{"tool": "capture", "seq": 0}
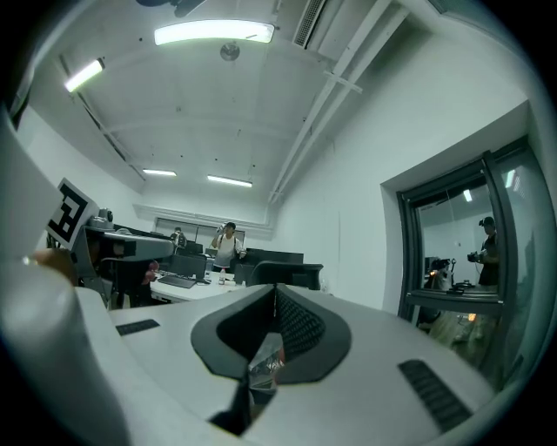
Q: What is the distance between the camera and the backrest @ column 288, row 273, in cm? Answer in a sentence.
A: Looking through the camera, the backrest @ column 288, row 273 is about 51cm away.
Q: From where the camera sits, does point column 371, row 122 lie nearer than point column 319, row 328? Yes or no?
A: no
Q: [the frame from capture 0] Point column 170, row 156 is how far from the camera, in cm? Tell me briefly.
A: Point column 170, row 156 sits 303cm from the camera.
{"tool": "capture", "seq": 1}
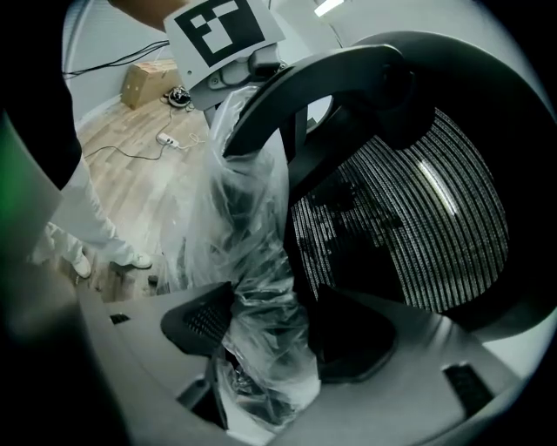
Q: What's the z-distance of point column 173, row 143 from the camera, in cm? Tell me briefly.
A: From the lens, point column 173, row 143 is about 105cm away.
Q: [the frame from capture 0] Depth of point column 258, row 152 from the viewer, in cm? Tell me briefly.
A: Point column 258, row 152 appears at a camera distance of 296cm.
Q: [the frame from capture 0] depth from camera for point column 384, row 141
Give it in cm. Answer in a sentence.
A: In camera coordinates, point column 384, row 141 has a depth of 84cm.
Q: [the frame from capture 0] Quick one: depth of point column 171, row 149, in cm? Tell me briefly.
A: Point column 171, row 149 sits 276cm from the camera.
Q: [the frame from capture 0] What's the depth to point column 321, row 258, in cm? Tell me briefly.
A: The camera depth at point column 321, row 258 is 163cm.
